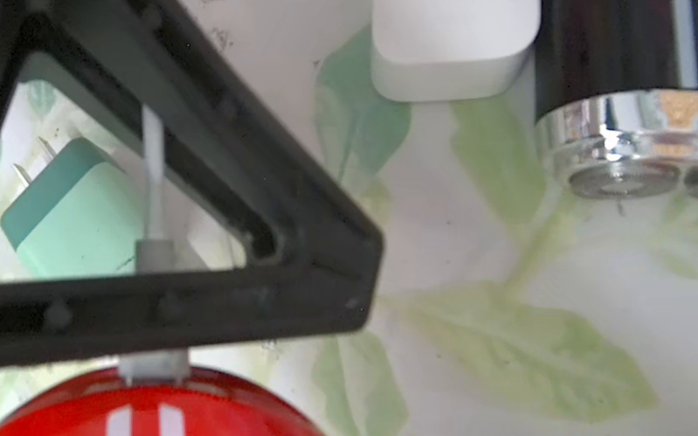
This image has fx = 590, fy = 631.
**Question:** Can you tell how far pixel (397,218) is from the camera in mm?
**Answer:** The depth of pixel (397,218) is 189 millimeters.

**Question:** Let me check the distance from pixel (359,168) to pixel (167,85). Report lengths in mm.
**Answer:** Straight-line distance, pixel (359,168) to pixel (167,85): 120 millimeters.

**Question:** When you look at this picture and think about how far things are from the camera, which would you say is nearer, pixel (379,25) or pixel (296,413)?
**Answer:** From the camera's viewpoint, the closer of pixel (379,25) and pixel (296,413) is pixel (296,413).

